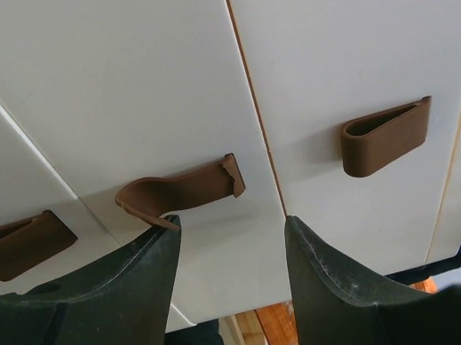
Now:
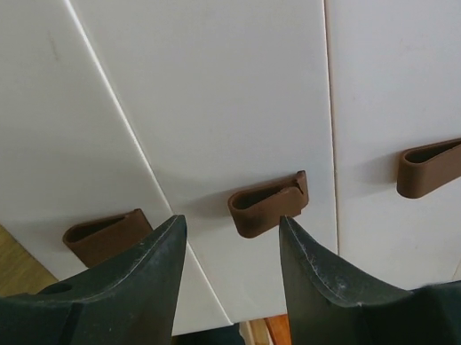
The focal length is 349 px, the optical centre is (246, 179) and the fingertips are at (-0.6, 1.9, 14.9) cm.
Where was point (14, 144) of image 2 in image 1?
out of view
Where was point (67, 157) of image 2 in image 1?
out of view
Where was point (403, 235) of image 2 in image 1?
[362, 218]
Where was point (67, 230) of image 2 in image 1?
out of view
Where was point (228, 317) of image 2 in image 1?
[187, 318]
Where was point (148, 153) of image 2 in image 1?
[40, 146]
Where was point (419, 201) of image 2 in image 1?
[371, 180]
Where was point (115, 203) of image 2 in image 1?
[15, 207]
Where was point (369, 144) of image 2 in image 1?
[301, 117]
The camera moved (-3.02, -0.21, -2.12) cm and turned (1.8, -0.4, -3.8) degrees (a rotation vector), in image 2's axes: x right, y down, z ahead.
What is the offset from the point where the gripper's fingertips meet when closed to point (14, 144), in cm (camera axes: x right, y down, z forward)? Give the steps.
Match in image 1: out of view, so can't triangulate
Depth: about 13.3 cm
Right of the camera: about -9.0 cm
Down from the camera: about -1.4 cm
Offset = (right, down, depth) - fingertips = (-9.0, -1.4, 13.3) - (-0.6, 1.9, 14.9) = (-8.4, -3.3, -1.6) cm
Between the fingers? no
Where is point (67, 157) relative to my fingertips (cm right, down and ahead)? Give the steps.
Match in image 1: out of view, so can't triangulate
Depth: about 14.0 cm
Right of the camera = (x - centre x) * depth / focal length = (67 - 246) * 14.0 / 349 = -7.2 cm
Down from the camera = (y - centre y) * depth / focal length = (157 - 179) * 14.0 / 349 = -0.9 cm
Offset = (right, down, depth) - fingertips = (-7.2, -0.9, 14.0) - (-0.6, 1.9, 14.9) = (-6.6, -2.8, -0.9) cm
Between the fingers? no
